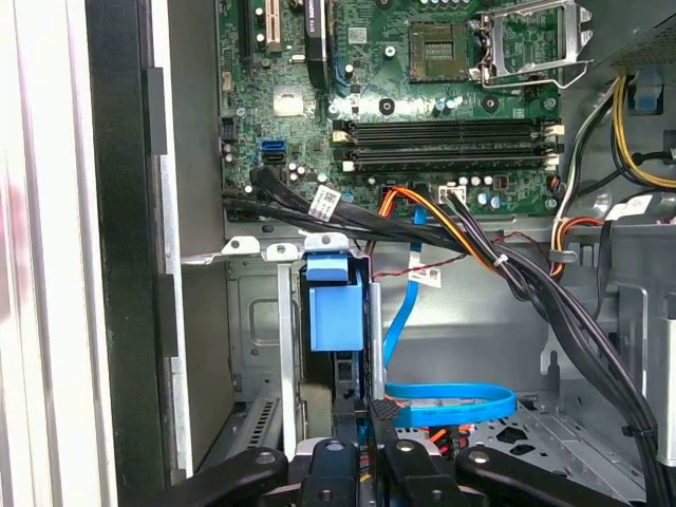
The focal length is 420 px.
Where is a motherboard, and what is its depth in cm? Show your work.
Location: (357, 97)
Edges: (221, 108), (558, 108)
Span in the image = 558 − 221 = 337 px
True span ≈ 24.4 cm
Depth = focal length × true span ÷ span in the image = 420 × 24.4 ÷ 337 = 30.4 cm
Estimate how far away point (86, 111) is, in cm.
32.2
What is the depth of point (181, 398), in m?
0.160
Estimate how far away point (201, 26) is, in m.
0.261
